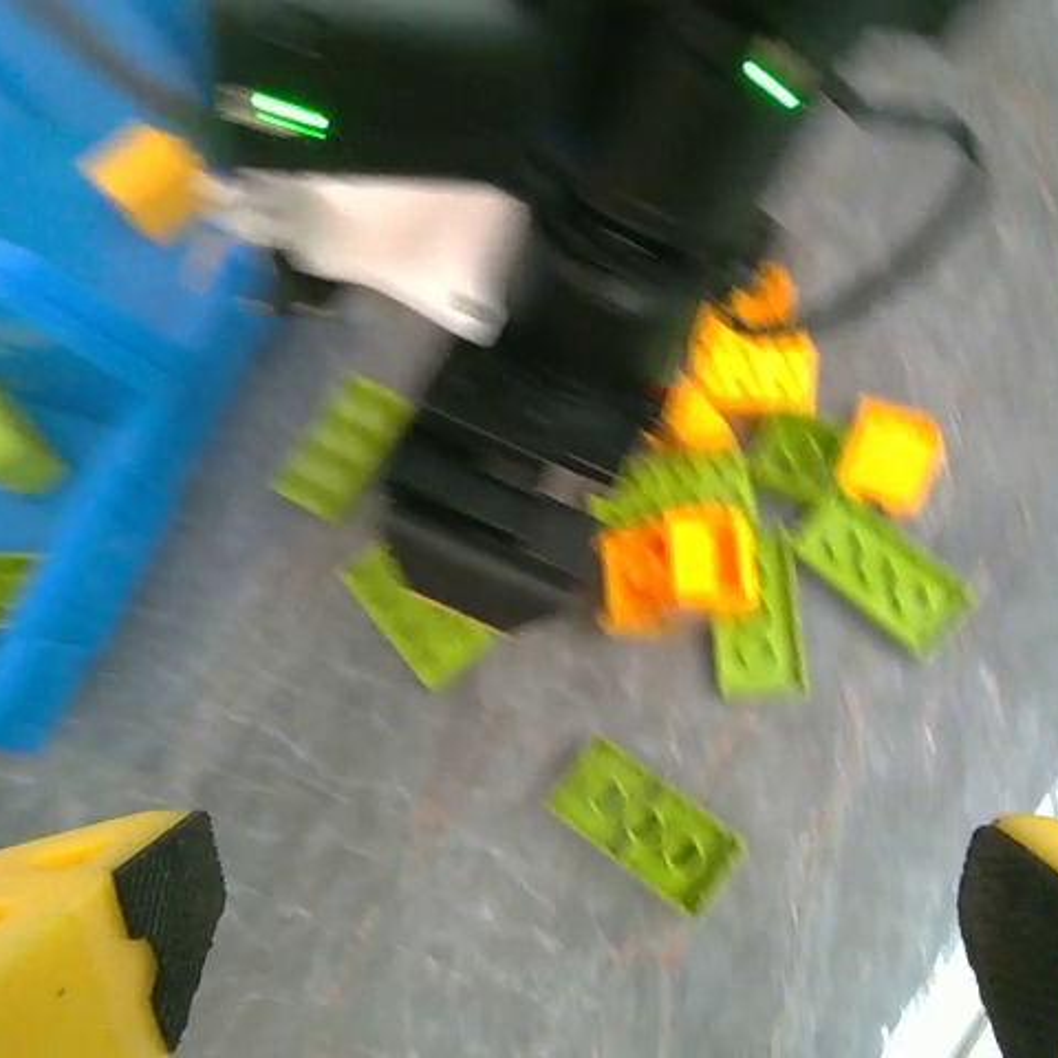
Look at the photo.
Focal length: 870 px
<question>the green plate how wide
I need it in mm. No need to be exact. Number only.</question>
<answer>31</answer>
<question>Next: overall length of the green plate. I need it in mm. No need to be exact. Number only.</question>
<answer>63</answer>
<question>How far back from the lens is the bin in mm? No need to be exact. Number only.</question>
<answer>311</answer>
